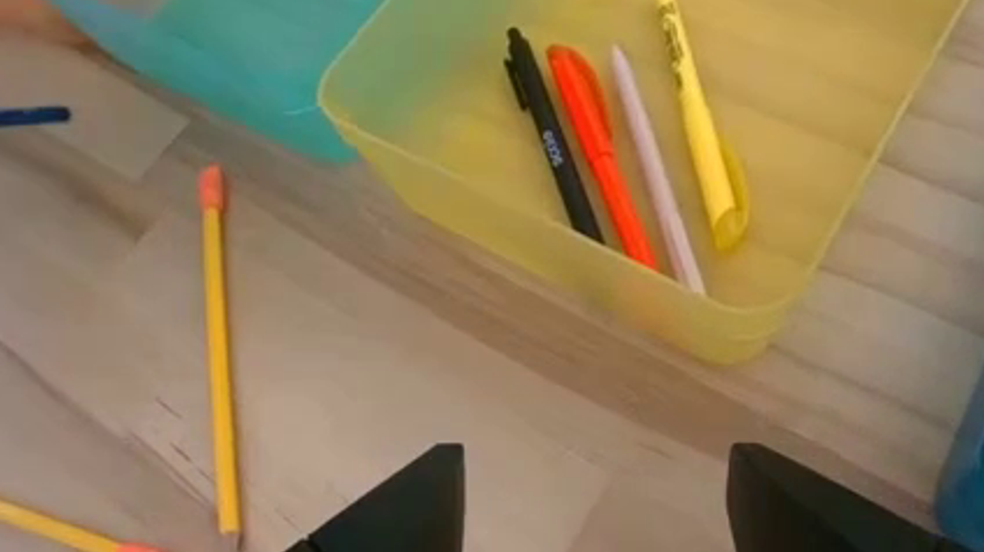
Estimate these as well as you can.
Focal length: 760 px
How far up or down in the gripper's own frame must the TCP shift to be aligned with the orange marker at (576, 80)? up by 2 in
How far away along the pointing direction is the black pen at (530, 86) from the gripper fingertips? 10 in
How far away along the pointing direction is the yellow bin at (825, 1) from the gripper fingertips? 11 in
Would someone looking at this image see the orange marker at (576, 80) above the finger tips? yes
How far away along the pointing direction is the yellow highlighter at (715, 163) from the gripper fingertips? 8 in
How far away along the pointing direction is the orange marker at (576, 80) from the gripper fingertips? 10 in
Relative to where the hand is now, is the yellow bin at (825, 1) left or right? right
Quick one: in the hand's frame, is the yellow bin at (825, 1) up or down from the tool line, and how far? up by 3 in
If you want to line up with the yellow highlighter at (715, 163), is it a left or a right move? right
